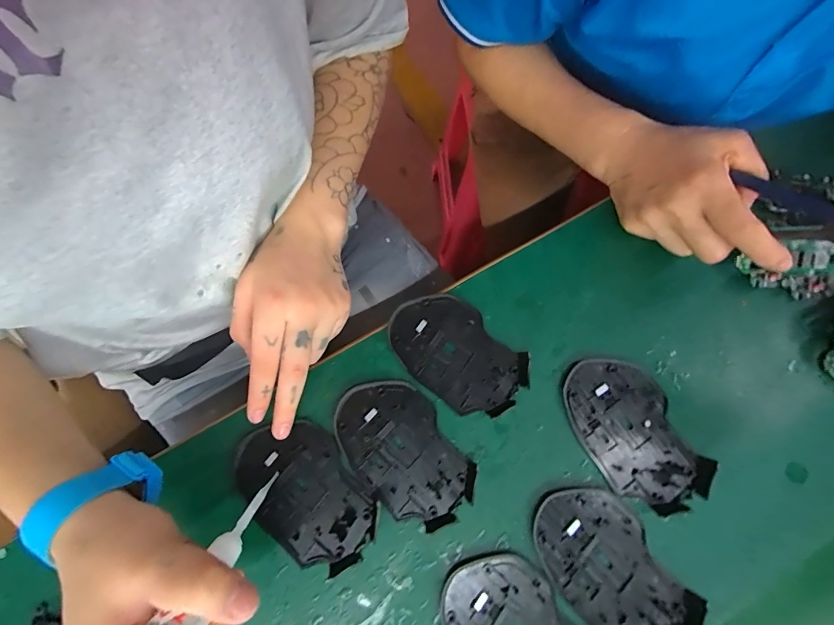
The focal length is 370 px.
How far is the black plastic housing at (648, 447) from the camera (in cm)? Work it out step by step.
Endpoints: (577, 361), (689, 510)
Physical span ≈ 14.1 cm
Span in the image = √((689 - 577)² + (510 - 361)²) = 186 px
Distance = focal length · physical span / span in the image = 370 · 14.1 / 186 = 28.0 cm
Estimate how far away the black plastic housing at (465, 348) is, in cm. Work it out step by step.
Endpoints: (400, 306), (514, 404)
Physical span ≈ 12.1 cm
Span in the image = √((514 - 400)² + (404 - 306)²) = 150 px
Distance = focal length · physical span / span in the image = 370 · 12.1 / 150 = 29.8 cm
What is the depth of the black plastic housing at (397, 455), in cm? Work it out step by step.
Endpoints: (356, 385), (453, 522)
Physical span ≈ 12.6 cm
Span in the image = √((453 - 356)² + (522 - 385)²) = 168 px
Distance = focal length · physical span / span in the image = 370 · 12.6 / 168 = 27.8 cm
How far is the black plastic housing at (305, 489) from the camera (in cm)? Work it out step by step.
Endpoints: (259, 427), (350, 566)
Physical span ≈ 12.0 cm
Span in the image = √((350 - 259)² + (566 - 427)²) = 166 px
Distance = focal length · physical span / span in the image = 370 · 12.0 / 166 = 26.7 cm
